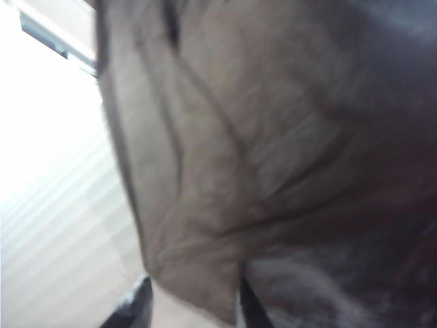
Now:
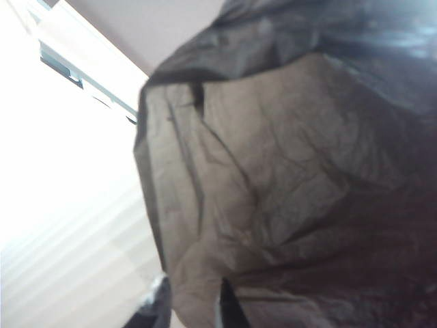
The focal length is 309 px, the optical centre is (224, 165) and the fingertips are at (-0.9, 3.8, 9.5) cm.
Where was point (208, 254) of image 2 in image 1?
[189, 216]
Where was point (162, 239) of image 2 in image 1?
[137, 199]
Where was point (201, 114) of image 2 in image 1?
[177, 50]
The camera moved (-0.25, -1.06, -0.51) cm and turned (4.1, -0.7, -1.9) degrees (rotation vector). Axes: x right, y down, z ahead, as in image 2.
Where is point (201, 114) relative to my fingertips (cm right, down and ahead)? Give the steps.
Match in image 1: (177, 50)
Lens distortion: small
Corrected for the turn = (177, 50) rotated by (-4.1, 0.7, 1.9) degrees = (185, 73)
Shift in y = 73 - 114 = -41 px
Pixels from centre = 73 - 165 = -92 px
Depth = (focal length · move down - pixels from centre · move ahead) / shift = (309 · (-1.06) - (-92) · (-0.51)) / (-41) = (-327.54 - 46.92) / (-41) = -374.46 / (-41) = 9.1 cm
Right of the camera = (x - centre x) · depth / focal length = (201 - 224) · 9.1 / 309 = -0.7 cm
Down from the camera = (y - centre y) · depth / focal length = (114 - 165) · 9.1 / 309 = -1.5 cm
Offset = (right, down, depth) - fingertips = (-0.7, -1.5, 9.1) - (-0.9, 3.8, 9.5) = (0.2, -5.3, -0.4) cm
Would closing now pinch that exact spot? no
